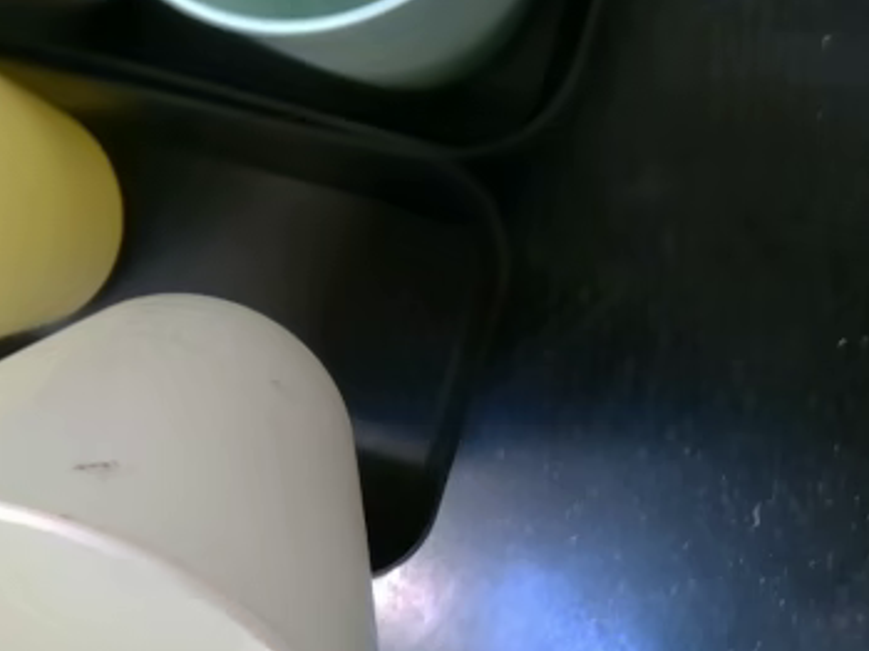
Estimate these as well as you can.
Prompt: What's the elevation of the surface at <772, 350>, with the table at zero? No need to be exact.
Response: 0 cm

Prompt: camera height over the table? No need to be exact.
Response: 19 cm

